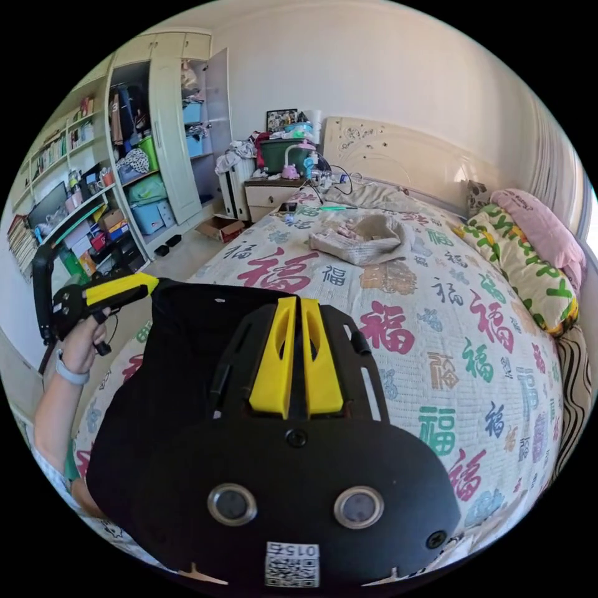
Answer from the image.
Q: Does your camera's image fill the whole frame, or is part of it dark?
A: The image is a fisheye circle, and the corners of the frame around it are black.
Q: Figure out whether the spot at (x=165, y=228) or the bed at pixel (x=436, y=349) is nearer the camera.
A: the bed at pixel (x=436, y=349)
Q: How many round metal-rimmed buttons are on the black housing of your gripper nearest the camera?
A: Two.
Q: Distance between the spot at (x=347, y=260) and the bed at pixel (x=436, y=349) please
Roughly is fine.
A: 32 centimetres
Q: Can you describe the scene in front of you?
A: I'm in a bedroom with a large bed covered by a pale quilt printed with colourful Chinese characters. Along the left are open shelves and a wardrobe filled with books, boxes and clothes, and a cluttered nightstand is beside the bed. A person's hand is holding another gripper with yellow jaws on the left.
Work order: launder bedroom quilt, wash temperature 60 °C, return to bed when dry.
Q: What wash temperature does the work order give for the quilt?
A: 60 °C
